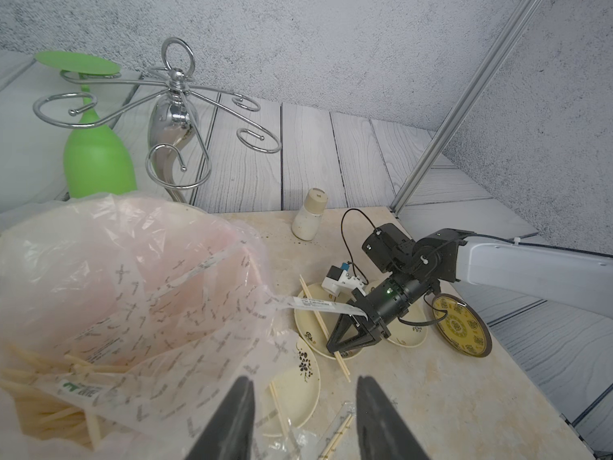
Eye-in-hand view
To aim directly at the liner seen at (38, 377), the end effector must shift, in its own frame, down.
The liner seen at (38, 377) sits 20.9 cm from the gripper's fingertips.
